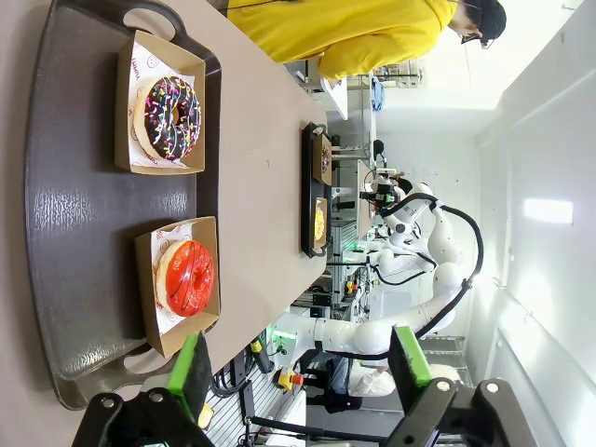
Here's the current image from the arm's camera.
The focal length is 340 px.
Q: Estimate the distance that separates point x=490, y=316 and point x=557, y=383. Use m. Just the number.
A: 1.93
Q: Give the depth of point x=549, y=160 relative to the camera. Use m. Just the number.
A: 2.39
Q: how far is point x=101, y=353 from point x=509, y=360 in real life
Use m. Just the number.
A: 3.83
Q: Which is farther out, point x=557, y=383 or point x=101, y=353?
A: point x=557, y=383
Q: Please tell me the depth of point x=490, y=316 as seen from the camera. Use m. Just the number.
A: 3.75
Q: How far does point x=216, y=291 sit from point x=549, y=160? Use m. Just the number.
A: 3.14
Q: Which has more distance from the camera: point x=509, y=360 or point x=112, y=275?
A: point x=509, y=360
